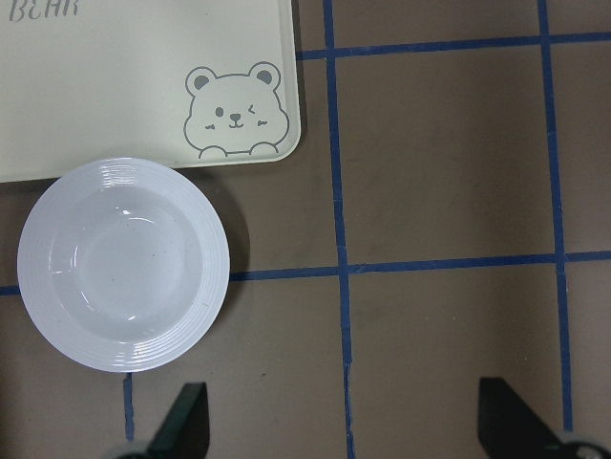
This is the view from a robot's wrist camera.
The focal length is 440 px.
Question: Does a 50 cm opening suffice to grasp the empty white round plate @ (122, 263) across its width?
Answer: Yes.

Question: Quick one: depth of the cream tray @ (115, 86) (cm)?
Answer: Approx. 49.0 cm.

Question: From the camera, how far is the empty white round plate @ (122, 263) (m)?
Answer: Approx. 0.485 m.

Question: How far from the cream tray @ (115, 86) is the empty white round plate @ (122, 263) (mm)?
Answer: Approx. 196 mm.

